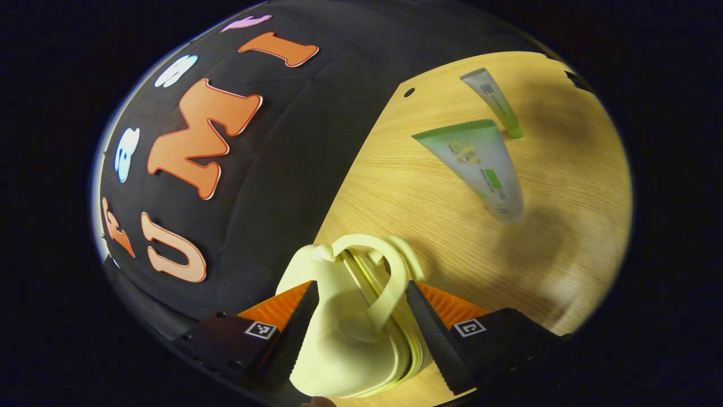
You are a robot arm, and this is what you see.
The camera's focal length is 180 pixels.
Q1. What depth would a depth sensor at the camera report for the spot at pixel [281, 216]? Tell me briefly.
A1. Roughly 60.6 centimeters.

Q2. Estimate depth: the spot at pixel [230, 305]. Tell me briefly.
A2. That's 55.8 centimeters.

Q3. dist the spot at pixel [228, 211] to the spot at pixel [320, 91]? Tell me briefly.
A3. Around 54.6 centimeters.

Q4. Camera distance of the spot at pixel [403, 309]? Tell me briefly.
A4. Approximately 14.4 centimeters.

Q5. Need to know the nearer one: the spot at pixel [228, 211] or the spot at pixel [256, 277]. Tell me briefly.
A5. The spot at pixel [228, 211] is closer to the camera.

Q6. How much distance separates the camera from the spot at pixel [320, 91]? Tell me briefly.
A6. 46.3 centimeters from the camera.

